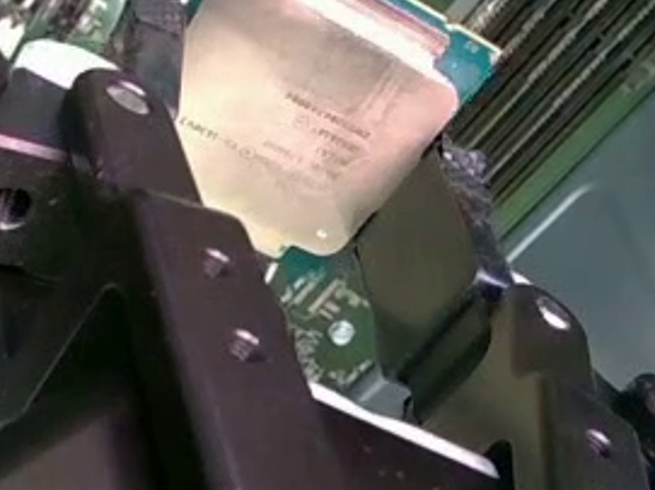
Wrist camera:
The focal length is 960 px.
Input: how far away is the cpu seen at [320, 90] from the camera in this shot
Tell me briefly.
Output: Roughly 143 mm from the viewpoint.
Input: How far apart are the cpu seen at [320, 90] and point [537, 131] in real space, point to point? Tell me briefly.
Output: Close to 132 mm.
Input: Is point [366, 129] nearer the camera than point [131, 196] is?
Output: No
Input: Give me the depth of point [532, 397]. Tell me briefly.
Output: About 103 mm from the camera.
Input: Can you tell how far point [146, 201] is from the camera? Tell me briefly.
Output: 88 mm.
Input: What's the camera depth reading for point [537, 131]? Tell me briefly.
Output: 262 mm.
